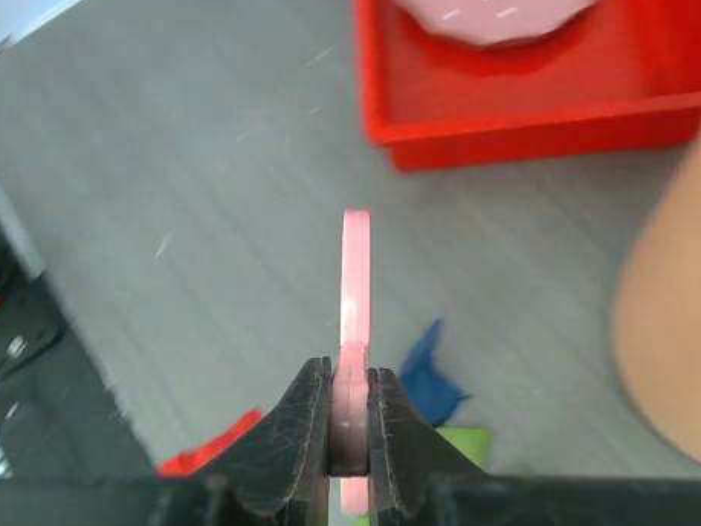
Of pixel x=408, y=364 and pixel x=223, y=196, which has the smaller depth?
pixel x=408, y=364
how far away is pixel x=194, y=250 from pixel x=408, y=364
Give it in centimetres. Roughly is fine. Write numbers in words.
twenty-two centimetres
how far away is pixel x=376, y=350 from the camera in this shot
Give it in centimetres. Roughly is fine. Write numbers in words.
forty-seven centimetres
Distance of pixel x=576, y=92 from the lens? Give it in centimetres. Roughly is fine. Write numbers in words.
fifty-three centimetres
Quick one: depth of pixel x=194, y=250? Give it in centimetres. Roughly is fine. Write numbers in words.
fifty-three centimetres
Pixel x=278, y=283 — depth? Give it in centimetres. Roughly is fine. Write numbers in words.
fifty centimetres
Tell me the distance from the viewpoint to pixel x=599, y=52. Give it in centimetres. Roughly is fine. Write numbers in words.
fifty-five centimetres
